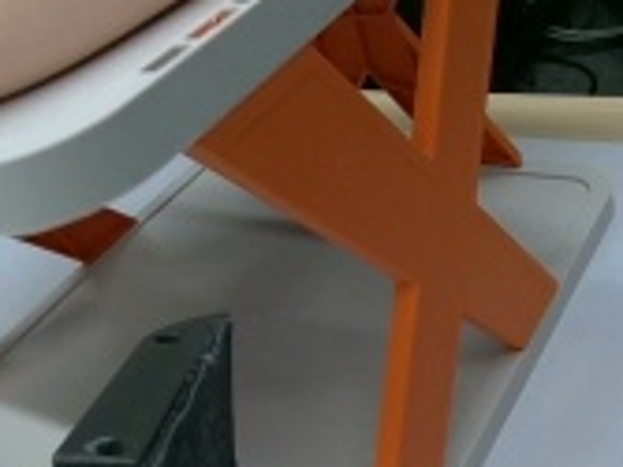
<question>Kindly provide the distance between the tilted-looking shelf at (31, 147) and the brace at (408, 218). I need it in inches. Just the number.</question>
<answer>4.1</answer>
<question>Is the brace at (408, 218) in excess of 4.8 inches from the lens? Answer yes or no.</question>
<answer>Yes</answer>
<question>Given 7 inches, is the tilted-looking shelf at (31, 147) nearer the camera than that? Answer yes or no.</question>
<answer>Yes</answer>
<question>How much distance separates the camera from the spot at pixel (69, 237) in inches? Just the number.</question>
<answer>16.0</answer>
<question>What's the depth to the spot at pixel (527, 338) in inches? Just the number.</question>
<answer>11.4</answer>
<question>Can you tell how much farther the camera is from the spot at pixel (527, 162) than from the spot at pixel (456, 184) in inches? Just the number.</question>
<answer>6.4</answer>
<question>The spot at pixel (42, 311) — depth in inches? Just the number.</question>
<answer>15.8</answer>
